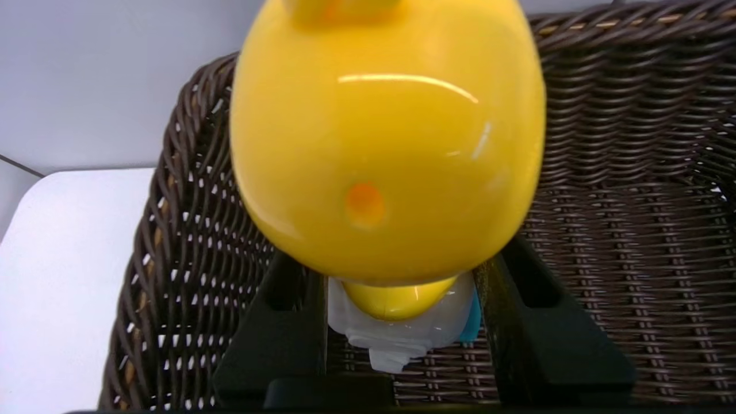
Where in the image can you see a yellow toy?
(385, 143)

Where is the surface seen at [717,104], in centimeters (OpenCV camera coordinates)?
(16.1, -4.8, 16.8)

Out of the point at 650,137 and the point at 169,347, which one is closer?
the point at 169,347

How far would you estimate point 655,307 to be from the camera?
188 millimetres

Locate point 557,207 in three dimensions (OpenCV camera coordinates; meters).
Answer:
(0.112, -0.001, 0.217)

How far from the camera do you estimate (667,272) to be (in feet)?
0.636

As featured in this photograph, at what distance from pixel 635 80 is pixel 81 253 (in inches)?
14.32

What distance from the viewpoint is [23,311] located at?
0.266 metres

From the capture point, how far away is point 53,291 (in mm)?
268

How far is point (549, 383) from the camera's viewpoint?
7.1 cm

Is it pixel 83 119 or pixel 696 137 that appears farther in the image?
pixel 83 119

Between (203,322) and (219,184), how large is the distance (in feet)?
0.198

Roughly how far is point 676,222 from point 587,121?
84mm

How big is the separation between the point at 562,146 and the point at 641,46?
0.196 feet

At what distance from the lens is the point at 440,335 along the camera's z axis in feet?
0.428

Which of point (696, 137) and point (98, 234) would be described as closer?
point (696, 137)

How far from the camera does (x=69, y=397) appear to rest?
0.234m

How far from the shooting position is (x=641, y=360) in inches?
7.10
